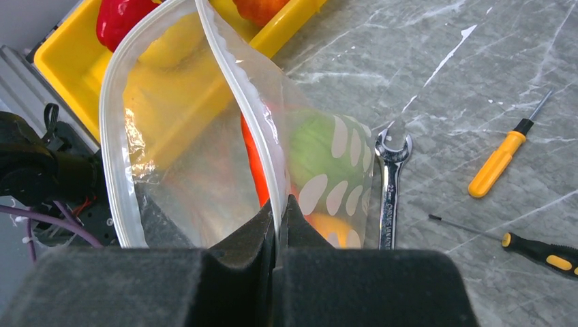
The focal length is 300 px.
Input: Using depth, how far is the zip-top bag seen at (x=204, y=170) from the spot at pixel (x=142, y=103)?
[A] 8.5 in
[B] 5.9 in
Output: A
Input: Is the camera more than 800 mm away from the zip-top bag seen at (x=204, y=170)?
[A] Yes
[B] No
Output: B
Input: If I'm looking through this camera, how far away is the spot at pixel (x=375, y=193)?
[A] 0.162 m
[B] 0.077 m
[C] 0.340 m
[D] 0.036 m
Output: C
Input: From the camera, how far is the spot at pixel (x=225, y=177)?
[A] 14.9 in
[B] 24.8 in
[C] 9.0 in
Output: A
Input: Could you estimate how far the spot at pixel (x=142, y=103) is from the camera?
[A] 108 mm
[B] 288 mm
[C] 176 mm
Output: C
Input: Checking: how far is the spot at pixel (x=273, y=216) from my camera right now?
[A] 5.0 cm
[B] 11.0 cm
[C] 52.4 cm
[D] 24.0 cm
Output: B
